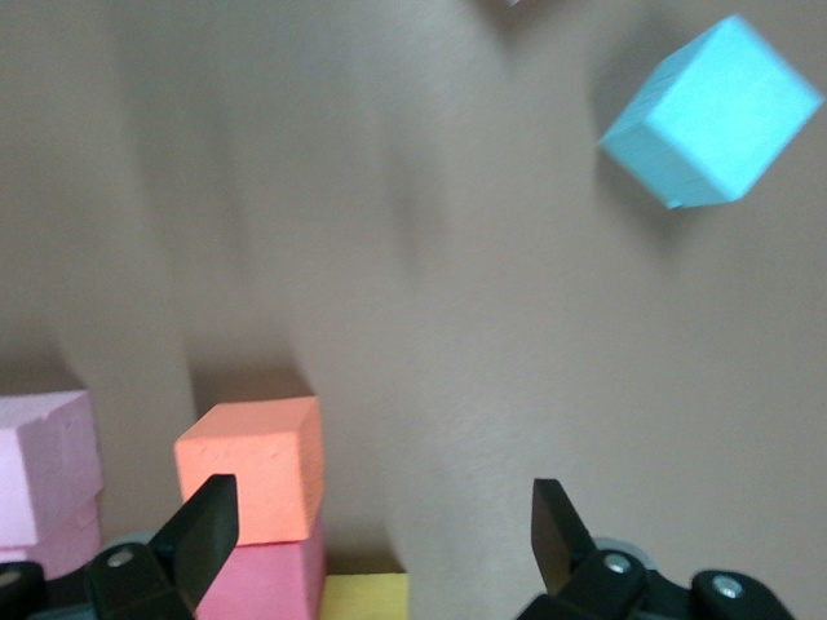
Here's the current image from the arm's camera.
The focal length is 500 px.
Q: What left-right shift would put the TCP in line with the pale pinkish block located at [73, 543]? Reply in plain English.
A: The left-right offset of the pale pinkish block located at [73, 543] with respect to the end effector is 7.5 in to the left.
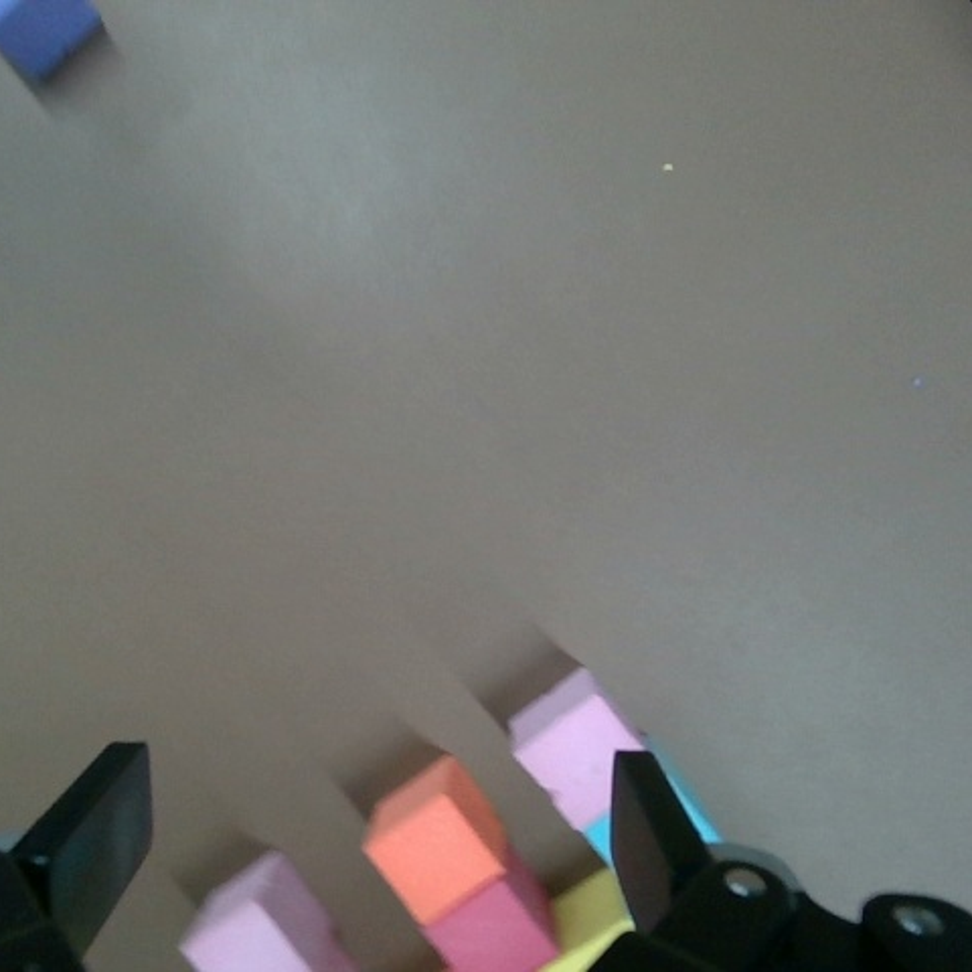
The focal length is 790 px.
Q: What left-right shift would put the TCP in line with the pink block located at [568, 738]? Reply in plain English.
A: The left-right offset of the pink block located at [568, 738] with respect to the end effector is 3.5 in to the right.
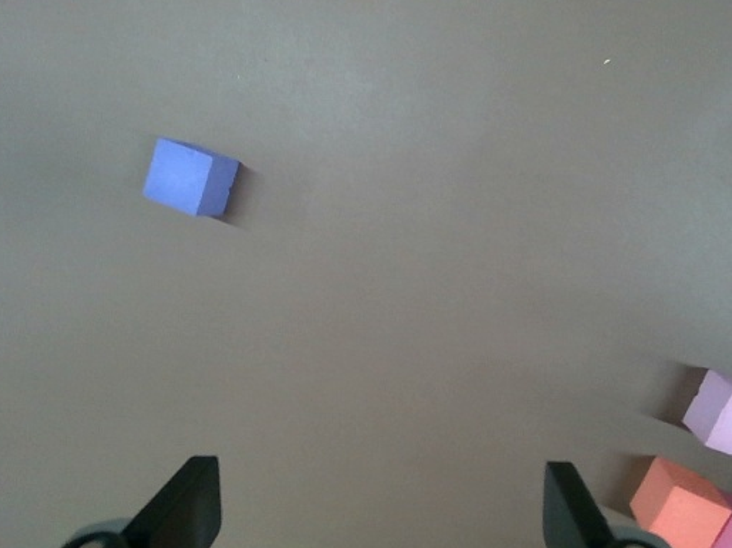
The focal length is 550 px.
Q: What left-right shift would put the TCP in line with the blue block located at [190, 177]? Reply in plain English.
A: The left-right offset of the blue block located at [190, 177] with respect to the end effector is 8.2 in to the left.
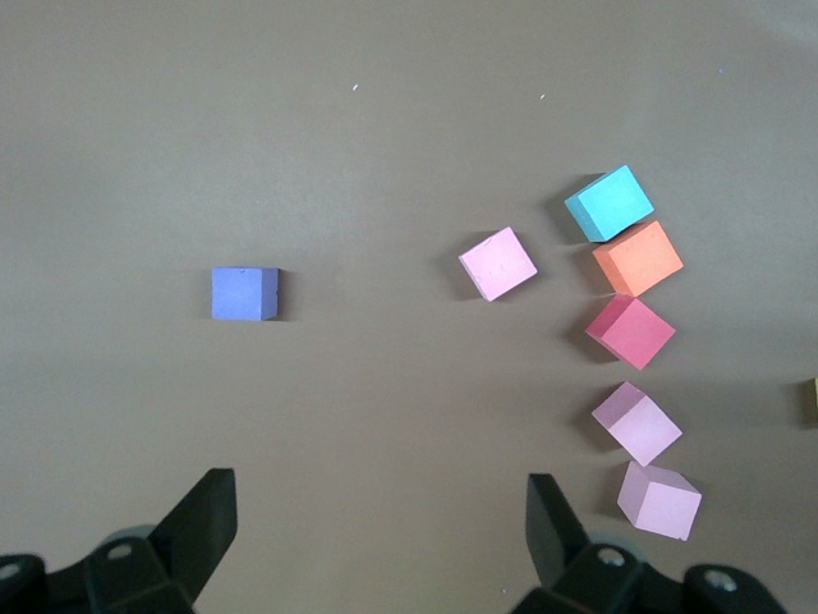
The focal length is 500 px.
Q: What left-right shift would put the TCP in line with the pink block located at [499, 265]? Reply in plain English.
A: The left-right offset of the pink block located at [499, 265] with respect to the end effector is 4.1 in to the right.
